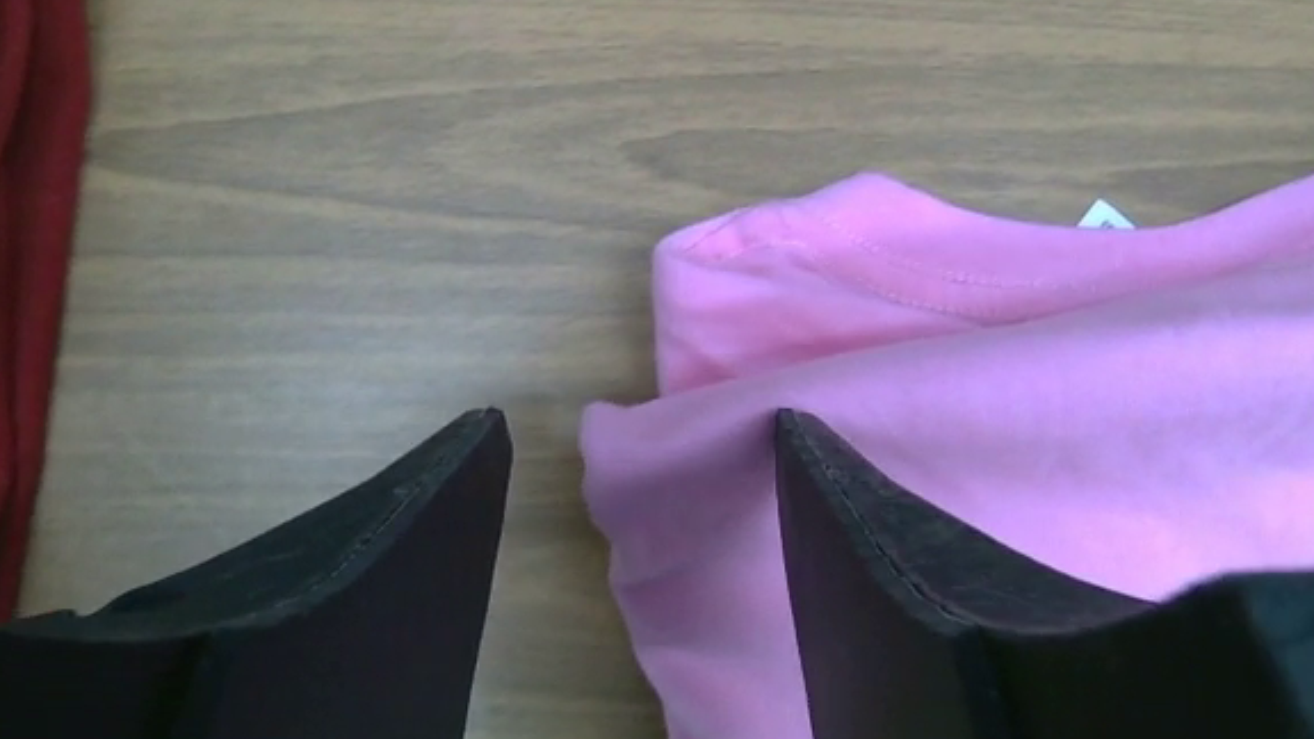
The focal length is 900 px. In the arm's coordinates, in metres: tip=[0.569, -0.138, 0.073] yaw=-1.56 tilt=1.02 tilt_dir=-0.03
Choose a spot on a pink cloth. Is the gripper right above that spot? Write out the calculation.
Pink cloth: at (1157, 409)
Going straight down, the gripper lands at: (635, 430)
Error right in the image ≈ 0.102 m
Error up in the image ≈ 0.004 m
Image right, in the arm's axes = (cos(yaw), sin(yaw)) = (cos(-1.56), sin(-1.56)) = (0.011, -1.000)
Image up, in the arm's axes = (-sin(yaw), cos(yaw)) = (1.000, 0.011)
Move = error right × image right + error up × image up = 0.102 × (0.011, -1.000) + 0.004 × (1.000, 0.011) = (0.005, -0.102) m
Target = tip + move = (0.569, -0.138) + (0.005, -0.102) = (0.574, -0.240) m
Distance to move = √(0.005² + (-0.102)²) = 0.102 m
Lined up (within 0.02 m)? 0.102 ≥ 0.02, so no
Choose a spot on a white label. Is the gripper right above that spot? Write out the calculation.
White label: at (1102, 215)
Going straight down, the gripper lands at: (635, 430)
Error right in the image ≈ 0.111 m
Error up in the image ≈ 0.050 m
Image right, in the arm's axes = (cos(yaw), sin(yaw)) = (cos(-1.56), sin(-1.56)) = (0.011, -1.000)
Image up, in the arm's axes = (-sin(yaw), cos(yaw)) = (1.000, 0.011)
Move = error right × image right + error up × image up = 0.111 × (0.011, -1.000) + 0.050 × (1.000, 0.011) = (0.051, -0.110) m
Target = tip + move = (0.569, -0.138) + (0.051, -0.110) = (0.620, -0.248) m
Distance to move = √(0.051² + (-0.110)²) = 0.121 m
Lined up (within 0.02 m)? 0.121 ≥ 0.02, so no
